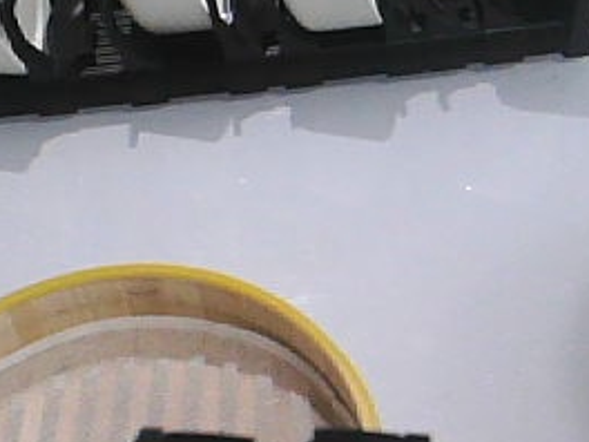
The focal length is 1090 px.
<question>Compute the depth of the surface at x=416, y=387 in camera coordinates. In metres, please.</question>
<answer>About 0.50 m from the camera.</answer>
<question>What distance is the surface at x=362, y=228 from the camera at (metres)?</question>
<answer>It's roughly 0.58 m from the lens.</answer>
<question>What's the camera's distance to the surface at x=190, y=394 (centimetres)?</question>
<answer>It's 48 cm away.</answer>
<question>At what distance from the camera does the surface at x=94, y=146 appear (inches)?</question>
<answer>25 in.</answer>
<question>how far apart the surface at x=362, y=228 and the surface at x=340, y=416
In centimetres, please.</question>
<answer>Best guess: 15 cm.</answer>
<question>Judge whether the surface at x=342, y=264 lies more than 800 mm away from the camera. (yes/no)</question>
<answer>No</answer>
